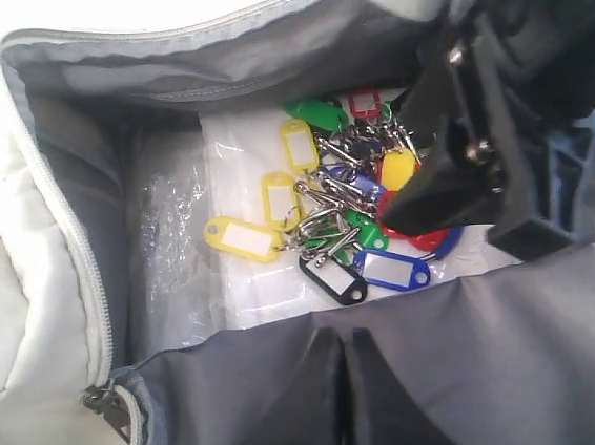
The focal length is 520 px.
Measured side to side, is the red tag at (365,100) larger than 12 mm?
yes
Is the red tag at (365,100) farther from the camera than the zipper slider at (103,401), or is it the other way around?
red tag
